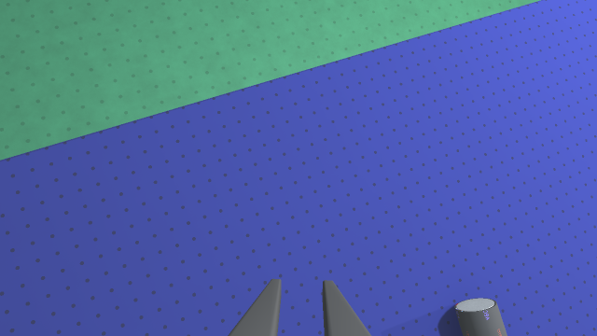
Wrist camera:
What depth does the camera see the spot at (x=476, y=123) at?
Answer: Looks like 34 centimeters.
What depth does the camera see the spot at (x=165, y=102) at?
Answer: Looks like 107 centimeters.
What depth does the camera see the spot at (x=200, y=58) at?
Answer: Looks like 111 centimeters.
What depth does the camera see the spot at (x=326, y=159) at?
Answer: Looks like 30 centimeters.
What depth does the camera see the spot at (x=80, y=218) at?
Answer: Looks like 26 centimeters.
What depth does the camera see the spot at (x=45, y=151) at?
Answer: Looks like 26 centimeters.
